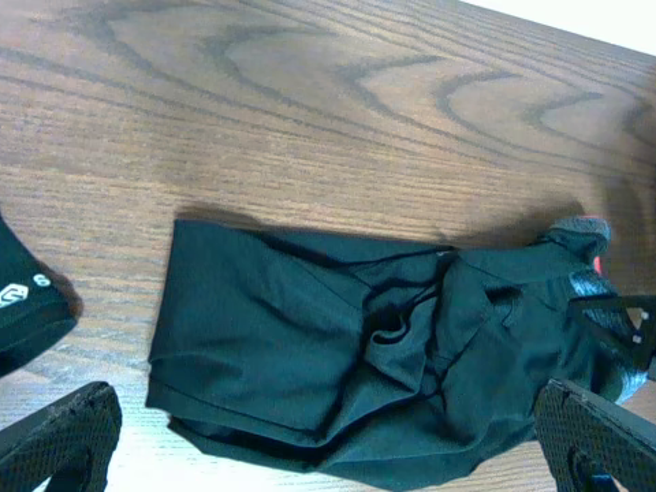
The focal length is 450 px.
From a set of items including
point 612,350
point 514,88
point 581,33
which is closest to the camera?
point 612,350

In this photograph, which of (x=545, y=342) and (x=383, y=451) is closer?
(x=383, y=451)

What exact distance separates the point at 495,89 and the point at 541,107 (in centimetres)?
5.8

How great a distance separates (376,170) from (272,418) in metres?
0.218

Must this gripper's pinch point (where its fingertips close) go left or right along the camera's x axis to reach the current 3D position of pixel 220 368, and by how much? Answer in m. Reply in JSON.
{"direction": "left", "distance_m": 0.078}

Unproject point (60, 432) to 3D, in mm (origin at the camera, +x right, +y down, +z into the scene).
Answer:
(-46, 32, 75)

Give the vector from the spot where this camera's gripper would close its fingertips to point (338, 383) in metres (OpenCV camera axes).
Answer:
(0.009, 0.075, 0.258)

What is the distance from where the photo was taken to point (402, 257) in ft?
1.249

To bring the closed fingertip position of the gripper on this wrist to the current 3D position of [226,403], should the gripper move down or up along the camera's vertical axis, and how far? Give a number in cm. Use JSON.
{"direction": "down", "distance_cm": 8.2}

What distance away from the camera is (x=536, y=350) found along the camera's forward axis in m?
0.400

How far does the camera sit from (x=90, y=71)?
318 mm

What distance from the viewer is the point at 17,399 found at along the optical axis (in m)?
0.284

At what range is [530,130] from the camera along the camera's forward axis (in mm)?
442

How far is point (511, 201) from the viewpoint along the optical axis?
0.426 m

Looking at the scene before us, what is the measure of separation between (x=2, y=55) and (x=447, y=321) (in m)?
0.385

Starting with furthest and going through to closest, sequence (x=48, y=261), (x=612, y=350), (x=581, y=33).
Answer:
(x=581, y=33) > (x=612, y=350) > (x=48, y=261)

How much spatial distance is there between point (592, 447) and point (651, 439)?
0.043ft

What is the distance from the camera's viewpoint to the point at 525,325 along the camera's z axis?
0.400 metres

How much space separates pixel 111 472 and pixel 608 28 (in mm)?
611

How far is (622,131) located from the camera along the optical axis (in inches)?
19.04

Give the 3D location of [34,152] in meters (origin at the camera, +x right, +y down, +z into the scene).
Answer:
(-0.200, -0.064, 0.302)

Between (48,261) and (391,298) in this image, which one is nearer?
(48,261)

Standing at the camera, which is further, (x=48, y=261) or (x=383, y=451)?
(x=383, y=451)

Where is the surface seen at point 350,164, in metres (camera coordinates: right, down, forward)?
(0.019, -0.069, 0.376)

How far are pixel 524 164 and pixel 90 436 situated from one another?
1.442 feet

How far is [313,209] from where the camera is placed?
36.2 centimetres

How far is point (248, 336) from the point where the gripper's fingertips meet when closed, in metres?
0.249
